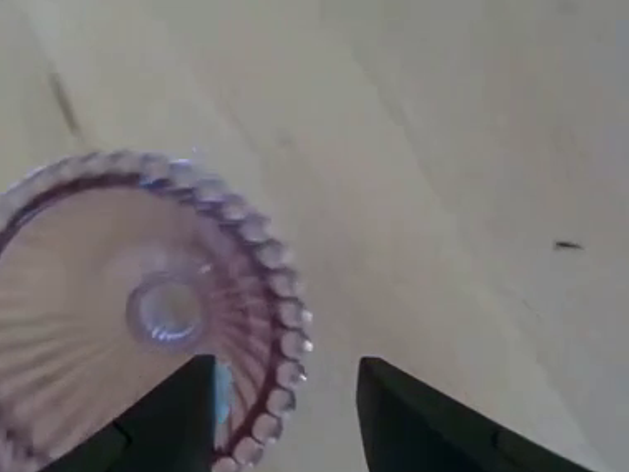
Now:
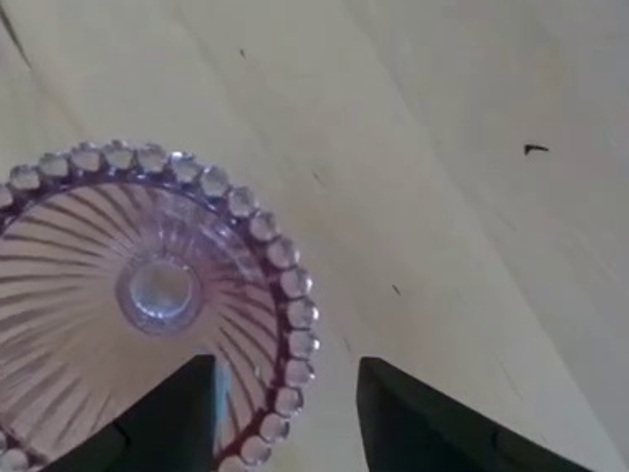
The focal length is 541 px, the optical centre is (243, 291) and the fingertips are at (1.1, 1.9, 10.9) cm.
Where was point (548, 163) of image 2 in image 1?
[578, 257]
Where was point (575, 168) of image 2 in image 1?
[603, 263]
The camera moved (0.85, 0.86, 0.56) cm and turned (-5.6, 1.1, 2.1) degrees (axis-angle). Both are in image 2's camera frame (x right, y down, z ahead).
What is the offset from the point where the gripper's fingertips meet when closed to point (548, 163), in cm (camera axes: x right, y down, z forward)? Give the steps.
Same point in image 1: (578, 257)
Lens distortion: small
With the camera's turn undone = (578, 257) rotated by (5.6, -1.1, -2.1) degrees = (565, 192)
Disparity in y = 192 − 163 = 29 px
Pixels from centre = 192 − 291 = -99 px
Depth = (focal length × move down − pixels from centre × move ahead) ÷ disparity = (541 × 0.86 − (-99) × 0.56) ÷ 29 = (465.26 − (-55.44)) ÷ 29 = 520.7 ÷ 29 = 18.0 cm
Right of the camera = (x − centre x) × depth ÷ focal length = (548 − 243) × 18.0 ÷ 541 = 10.1 cm
Down from the camera = (y − centre y) × depth ÷ focal length = (163 − 291) × 18.0 ÷ 541 = -4.3 cm
From the fingertips = (right, down, depth) − fingertips = (10.1, -4.3, 18.0) − (1.1, 1.9, 10.9) = (9.0, -6.2, 7.1) cm
If I closed now, would that point be between the fingertips? no
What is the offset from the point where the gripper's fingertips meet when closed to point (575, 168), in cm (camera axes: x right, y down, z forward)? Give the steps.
Same point in image 1: (603, 263)
Lens distortion: small
With the camera's turn undone = (603, 263) rotated by (5.6, -1.1, -2.1) degrees = (590, 197)
Disparity in y = 197 − 168 = 29 px
Pixels from centre = 197 − 291 = -94 px
Depth = (focal length × move down − pixels from centre × move ahead) ÷ disparity = (541 × 0.86 − (-94) × 0.56) ÷ 29 = (465.26 − (-52.64)) ÷ 29 = 517.9 ÷ 29 = 17.9 cm
Right of the camera = (x − centre x) × depth ÷ focal length = (575 − 243) × 17.9 ÷ 541 = 11.0 cm
Down from the camera = (y − centre y) × depth ÷ focal length = (168 − 291) × 17.9 ÷ 541 = -4.1 cm
From the fingertips = (right, down, depth) − fingertips = (11.0, -4.1, 17.9) − (1.1, 1.9, 10.9) = (9.9, -6.0, 7.0) cm
If I closed now, would that point be between the fingertips? no
